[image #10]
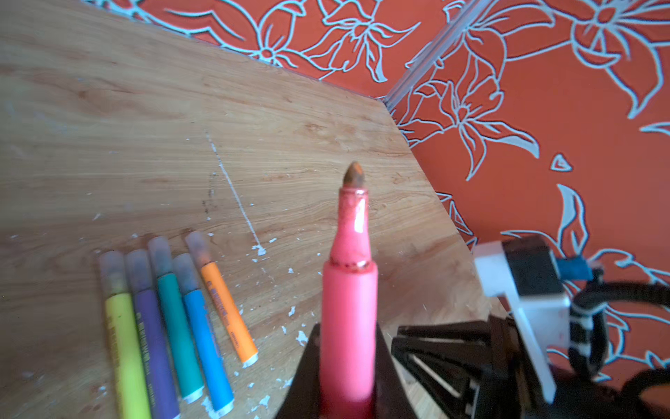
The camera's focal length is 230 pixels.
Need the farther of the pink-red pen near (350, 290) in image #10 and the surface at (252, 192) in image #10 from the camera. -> surface at (252, 192) in image #10
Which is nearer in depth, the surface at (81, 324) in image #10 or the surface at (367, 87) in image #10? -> surface at (81, 324) in image #10
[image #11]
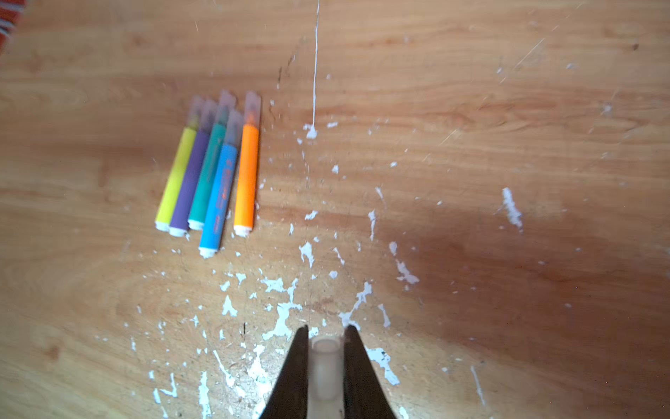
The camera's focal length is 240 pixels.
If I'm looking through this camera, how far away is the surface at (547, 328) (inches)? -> 6.3
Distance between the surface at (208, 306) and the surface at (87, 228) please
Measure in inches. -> 6.9
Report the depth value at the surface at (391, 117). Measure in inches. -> 8.5
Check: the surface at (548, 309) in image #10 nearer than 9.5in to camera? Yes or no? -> yes
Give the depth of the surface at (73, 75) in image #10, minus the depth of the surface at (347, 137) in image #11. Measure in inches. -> 1.6
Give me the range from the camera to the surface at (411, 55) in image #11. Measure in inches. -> 9.0
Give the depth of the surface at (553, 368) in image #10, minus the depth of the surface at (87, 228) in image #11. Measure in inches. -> -3.1
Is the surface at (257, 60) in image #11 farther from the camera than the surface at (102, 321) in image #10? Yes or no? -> yes
